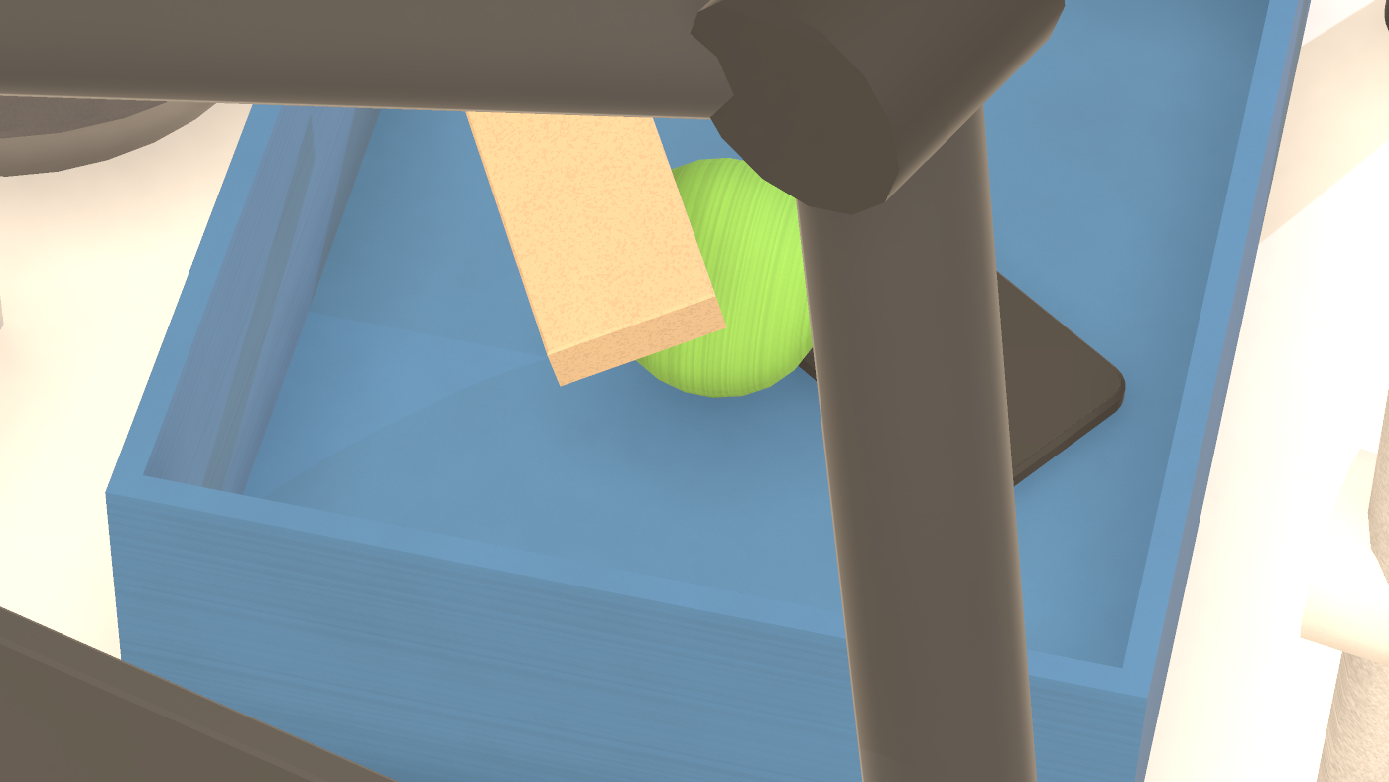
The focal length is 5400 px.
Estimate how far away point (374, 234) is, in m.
1.75
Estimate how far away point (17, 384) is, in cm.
171.0
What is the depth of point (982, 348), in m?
1.13
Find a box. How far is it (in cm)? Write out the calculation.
Location: (596, 236)
Endpoints: (512, 249), (678, 190)
Size in pixels = sqrt((678 - 512)^2 + (249 - 190)^2) = 176 px
True size ≈ 5.4 cm
Distance = focal length * true size / size in pixels = 5400 * 5.4 / 176 = 165.7 cm
